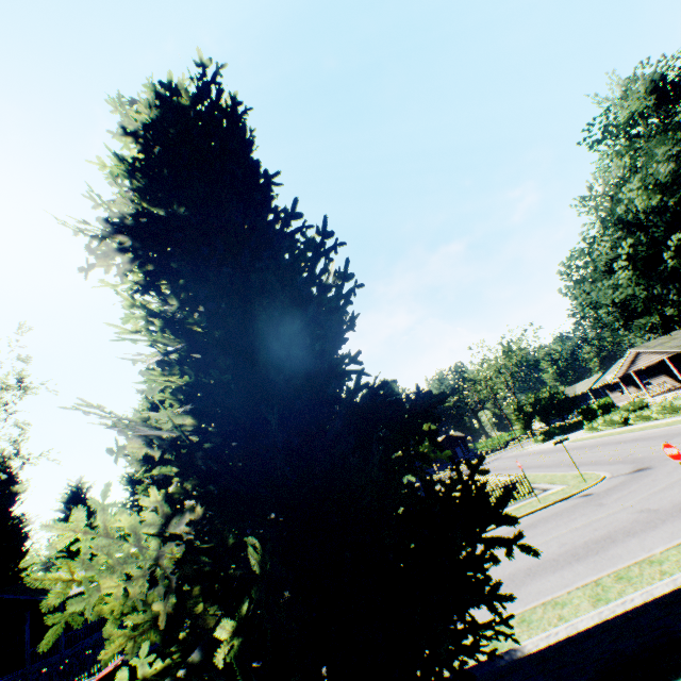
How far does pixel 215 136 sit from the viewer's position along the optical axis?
29.6 feet

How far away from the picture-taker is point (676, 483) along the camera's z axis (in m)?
13.4

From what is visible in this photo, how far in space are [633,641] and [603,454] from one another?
75.6 feet

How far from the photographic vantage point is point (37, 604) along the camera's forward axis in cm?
2550

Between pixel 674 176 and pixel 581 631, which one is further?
pixel 674 176

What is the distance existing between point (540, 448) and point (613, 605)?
43.4 meters

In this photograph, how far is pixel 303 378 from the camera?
5.91 m

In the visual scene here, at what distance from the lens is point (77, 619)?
4.49 meters

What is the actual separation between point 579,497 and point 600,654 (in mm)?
13168

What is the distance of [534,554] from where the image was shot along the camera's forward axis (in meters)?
4.55

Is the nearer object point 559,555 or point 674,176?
point 559,555

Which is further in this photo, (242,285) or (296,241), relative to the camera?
(296,241)

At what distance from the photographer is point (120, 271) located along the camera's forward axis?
736cm

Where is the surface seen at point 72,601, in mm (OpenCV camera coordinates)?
(-2728, 2663, 3471)

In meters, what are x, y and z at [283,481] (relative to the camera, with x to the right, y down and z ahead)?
(-1.04, 2.59, 6.25)

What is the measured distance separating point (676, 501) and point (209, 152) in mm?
17884

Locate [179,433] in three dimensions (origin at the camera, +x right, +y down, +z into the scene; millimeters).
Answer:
(-2219, 1282, 4688)

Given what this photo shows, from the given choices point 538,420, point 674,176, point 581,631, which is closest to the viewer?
point 581,631

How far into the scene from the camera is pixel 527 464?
3434 centimetres

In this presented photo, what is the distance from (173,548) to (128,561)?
83 cm

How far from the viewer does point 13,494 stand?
37406 millimetres

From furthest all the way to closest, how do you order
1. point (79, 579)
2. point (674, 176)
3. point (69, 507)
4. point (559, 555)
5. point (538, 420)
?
point (538, 420) > point (69, 507) > point (674, 176) > point (559, 555) > point (79, 579)

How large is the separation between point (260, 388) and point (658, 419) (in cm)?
3840
